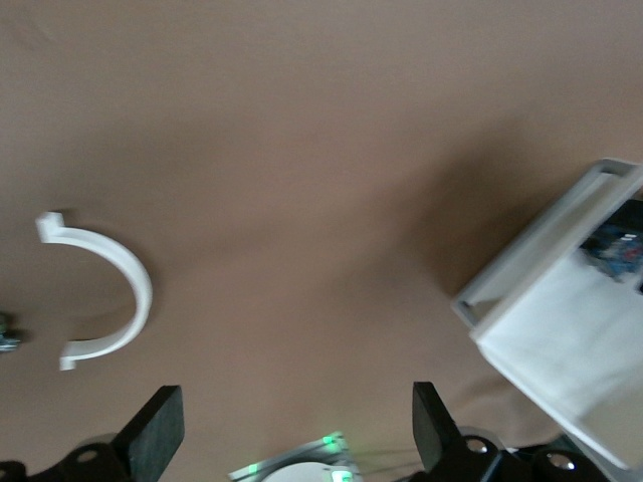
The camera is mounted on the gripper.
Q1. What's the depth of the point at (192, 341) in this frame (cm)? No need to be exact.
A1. 50

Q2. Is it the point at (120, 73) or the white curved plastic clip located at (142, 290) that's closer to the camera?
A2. point at (120, 73)

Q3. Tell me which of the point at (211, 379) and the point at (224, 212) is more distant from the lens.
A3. point at (211, 379)

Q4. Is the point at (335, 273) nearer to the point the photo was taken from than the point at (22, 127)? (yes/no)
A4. no

